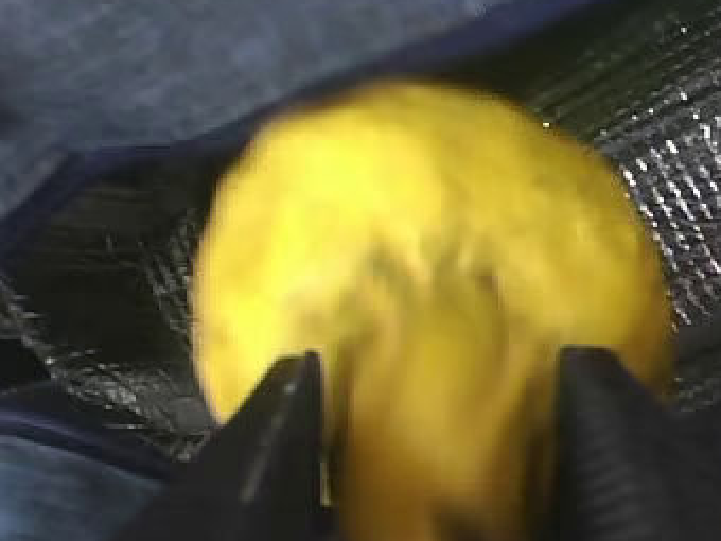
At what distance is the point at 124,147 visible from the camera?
16.0 cm

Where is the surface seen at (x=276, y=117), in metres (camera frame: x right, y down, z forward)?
(-0.011, -0.021, 0.141)

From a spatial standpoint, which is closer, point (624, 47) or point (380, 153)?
point (380, 153)

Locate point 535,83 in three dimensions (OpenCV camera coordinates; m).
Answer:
(0.052, -0.056, 0.306)

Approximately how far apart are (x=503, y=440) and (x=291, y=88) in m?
0.06

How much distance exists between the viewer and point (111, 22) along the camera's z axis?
0.14 metres

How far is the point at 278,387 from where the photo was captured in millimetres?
108

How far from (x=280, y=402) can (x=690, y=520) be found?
4.1cm

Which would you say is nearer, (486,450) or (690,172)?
(486,450)

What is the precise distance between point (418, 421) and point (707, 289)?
0.19m

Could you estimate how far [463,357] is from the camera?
0.363ft

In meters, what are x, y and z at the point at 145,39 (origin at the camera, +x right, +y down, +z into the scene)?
(-0.028, -0.031, 0.140)

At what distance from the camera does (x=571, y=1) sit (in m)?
0.13

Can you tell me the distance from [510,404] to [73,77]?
7.9 centimetres

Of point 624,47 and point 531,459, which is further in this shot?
point 624,47

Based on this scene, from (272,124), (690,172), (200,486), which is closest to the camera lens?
(200,486)

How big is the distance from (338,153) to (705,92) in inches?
7.85

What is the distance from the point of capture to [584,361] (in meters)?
0.11

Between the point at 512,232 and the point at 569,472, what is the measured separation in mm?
27

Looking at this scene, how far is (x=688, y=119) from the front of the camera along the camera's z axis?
29.0 cm

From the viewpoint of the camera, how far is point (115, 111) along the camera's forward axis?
151mm

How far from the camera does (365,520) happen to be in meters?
0.11

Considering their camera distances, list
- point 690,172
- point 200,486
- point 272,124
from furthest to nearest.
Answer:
point 690,172 → point 272,124 → point 200,486
